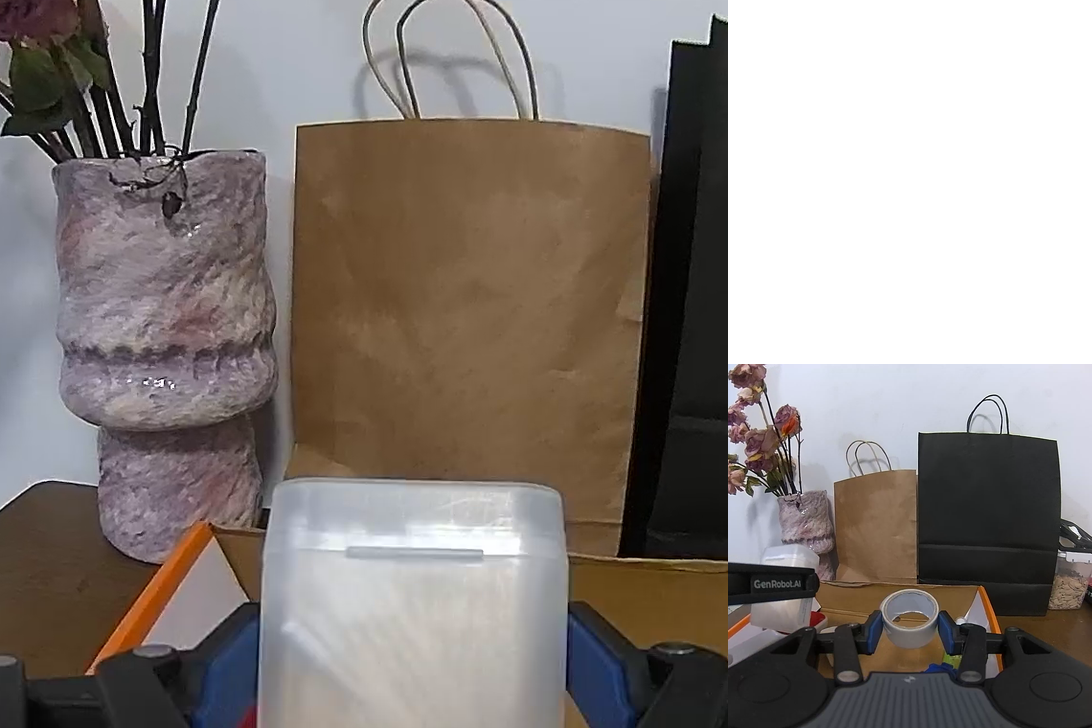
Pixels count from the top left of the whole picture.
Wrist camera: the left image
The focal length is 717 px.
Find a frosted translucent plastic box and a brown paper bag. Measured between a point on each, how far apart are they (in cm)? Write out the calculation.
Frosted translucent plastic box: pixel (414, 646), depth ≈ 12.9 cm
Brown paper bag: pixel (470, 319), depth ≈ 38.9 cm
Offset in the image plane ≈ 10.9 cm
Depth offset = 38.9 - 12.9 = 26.0 cm
Distance = √(offset in the image plane² + depth offset²) = √(10.9² + 26.0²) = 28.2 cm
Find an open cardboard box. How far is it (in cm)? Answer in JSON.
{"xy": [699, 579], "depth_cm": 32.4}
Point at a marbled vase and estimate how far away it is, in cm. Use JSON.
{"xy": [168, 358], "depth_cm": 36.6}
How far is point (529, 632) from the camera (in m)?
0.13
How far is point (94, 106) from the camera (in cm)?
31.0
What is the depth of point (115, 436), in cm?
40.0
